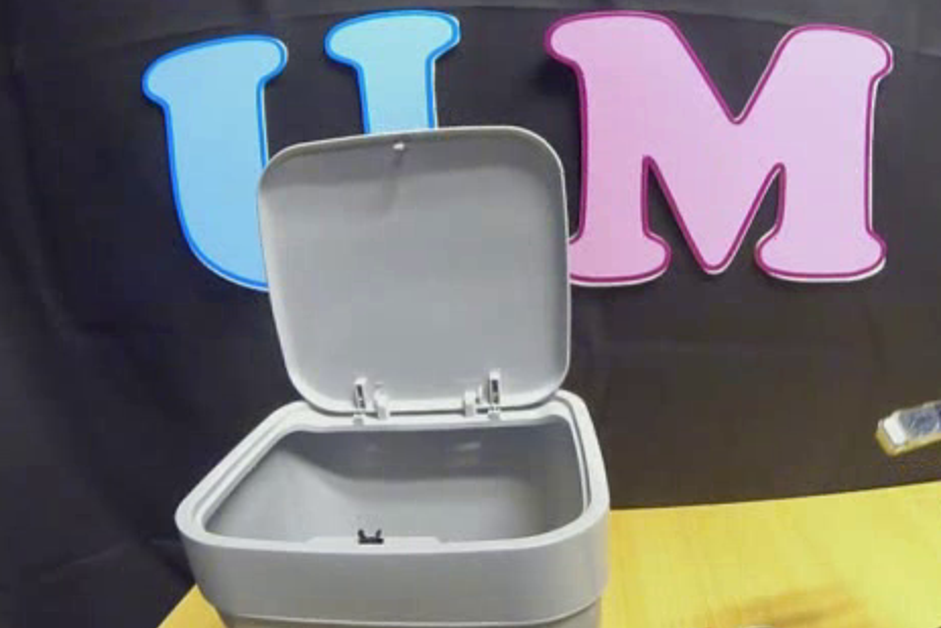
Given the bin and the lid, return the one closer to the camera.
the bin
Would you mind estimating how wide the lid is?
0.196 metres
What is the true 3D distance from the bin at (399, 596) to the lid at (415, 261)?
0.240 metres
